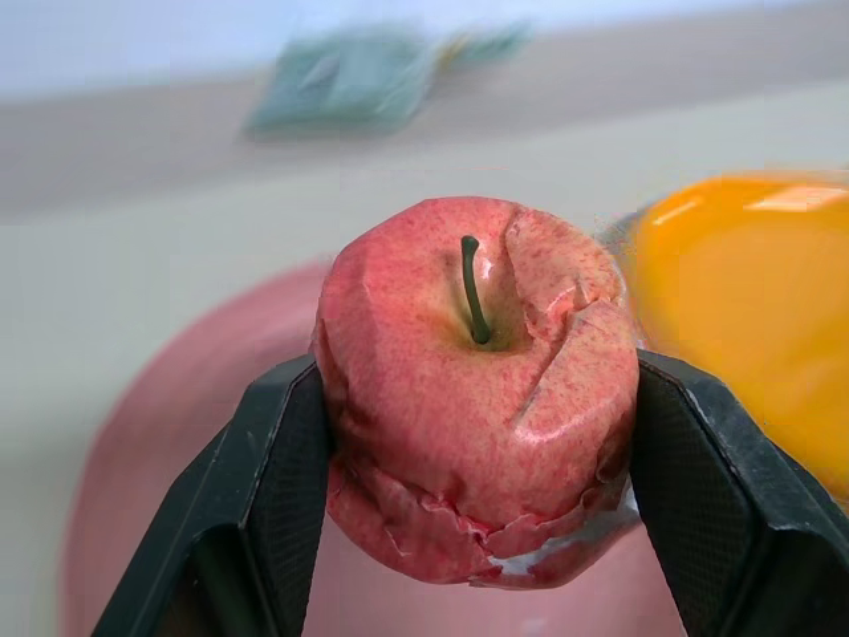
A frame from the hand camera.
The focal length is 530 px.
Operator: What's the range from the camera to the red-pink apple? Tell me briefly.
Robot: About 75 millimeters from the camera.
Operator: Let me know whether the red-pink apple exceeds 70 millimeters in width. (Y/N)
Robot: N
